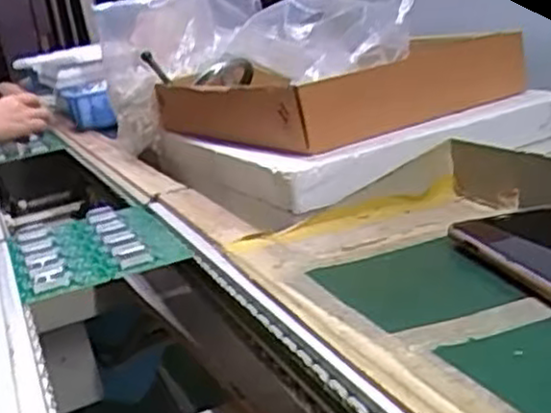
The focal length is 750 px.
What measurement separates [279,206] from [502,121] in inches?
8.15

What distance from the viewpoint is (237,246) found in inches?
21.25

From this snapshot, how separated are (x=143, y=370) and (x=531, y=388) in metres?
0.878

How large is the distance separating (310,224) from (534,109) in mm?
240

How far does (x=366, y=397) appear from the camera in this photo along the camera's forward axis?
324mm

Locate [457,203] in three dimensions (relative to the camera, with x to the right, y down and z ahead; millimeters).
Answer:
(135, -2, 550)

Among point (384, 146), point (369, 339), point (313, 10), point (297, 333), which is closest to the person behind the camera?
point (369, 339)

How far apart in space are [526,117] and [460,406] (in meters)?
0.415

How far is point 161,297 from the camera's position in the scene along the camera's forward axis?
759 mm

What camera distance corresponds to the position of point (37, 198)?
1.243m

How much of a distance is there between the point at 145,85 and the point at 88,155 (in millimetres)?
239

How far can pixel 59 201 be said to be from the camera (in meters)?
1.217

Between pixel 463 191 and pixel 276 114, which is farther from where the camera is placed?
pixel 276 114

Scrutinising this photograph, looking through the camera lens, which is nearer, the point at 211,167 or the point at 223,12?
the point at 211,167

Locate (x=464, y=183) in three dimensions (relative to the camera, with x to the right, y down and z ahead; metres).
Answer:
(0.145, -0.017, 0.567)

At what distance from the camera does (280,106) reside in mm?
646

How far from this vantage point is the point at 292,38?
0.797 metres

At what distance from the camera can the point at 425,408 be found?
29.5 centimetres

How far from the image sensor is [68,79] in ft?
5.253

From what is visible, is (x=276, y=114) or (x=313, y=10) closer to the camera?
(x=276, y=114)

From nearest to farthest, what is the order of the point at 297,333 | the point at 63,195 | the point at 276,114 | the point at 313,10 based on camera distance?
the point at 297,333 → the point at 276,114 → the point at 313,10 → the point at 63,195

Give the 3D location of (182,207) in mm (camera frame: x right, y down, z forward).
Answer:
(-85, 1, 678)

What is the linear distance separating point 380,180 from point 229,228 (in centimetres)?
12.2
